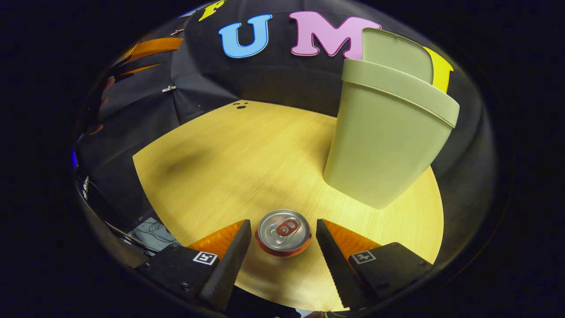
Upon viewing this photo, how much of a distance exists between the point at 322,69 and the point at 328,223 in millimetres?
600

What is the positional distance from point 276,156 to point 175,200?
0.32 m

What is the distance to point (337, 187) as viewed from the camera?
0.32 meters

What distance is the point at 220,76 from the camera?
2.155 feet

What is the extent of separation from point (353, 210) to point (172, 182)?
1.581 ft

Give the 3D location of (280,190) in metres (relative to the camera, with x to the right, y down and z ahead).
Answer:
(-0.004, 0.070, 0.320)

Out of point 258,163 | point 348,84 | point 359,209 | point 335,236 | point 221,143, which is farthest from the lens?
point 221,143

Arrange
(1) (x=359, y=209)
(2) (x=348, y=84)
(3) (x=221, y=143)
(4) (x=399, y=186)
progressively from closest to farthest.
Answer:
(2) (x=348, y=84)
(4) (x=399, y=186)
(1) (x=359, y=209)
(3) (x=221, y=143)

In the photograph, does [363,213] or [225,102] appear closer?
[363,213]

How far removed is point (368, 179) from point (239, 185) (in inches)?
11.53

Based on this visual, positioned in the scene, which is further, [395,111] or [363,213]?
[363,213]

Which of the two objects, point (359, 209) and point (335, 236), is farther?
point (359, 209)

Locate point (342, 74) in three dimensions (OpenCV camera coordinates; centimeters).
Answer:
(9.9, -16.6, 17.3)

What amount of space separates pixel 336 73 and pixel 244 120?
1.509 ft

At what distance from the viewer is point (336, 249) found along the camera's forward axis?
8.5 cm

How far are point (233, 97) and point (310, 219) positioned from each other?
92.2 centimetres

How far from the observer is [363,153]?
231 mm

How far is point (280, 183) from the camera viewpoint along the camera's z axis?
339 millimetres

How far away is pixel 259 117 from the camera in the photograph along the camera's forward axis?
618 millimetres

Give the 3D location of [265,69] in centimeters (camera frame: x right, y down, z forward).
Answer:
(-8.4, -52.2, 54.0)

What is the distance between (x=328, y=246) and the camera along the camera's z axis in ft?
0.32

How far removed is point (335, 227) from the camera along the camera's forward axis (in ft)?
0.40

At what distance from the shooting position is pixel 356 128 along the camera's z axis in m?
0.21
